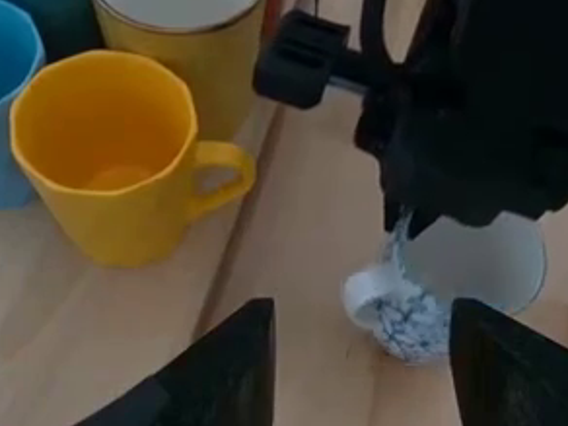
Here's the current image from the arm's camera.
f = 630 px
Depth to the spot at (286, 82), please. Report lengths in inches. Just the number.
11
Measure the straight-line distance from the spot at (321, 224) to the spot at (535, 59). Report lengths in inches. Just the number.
11
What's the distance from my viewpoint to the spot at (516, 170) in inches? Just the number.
9
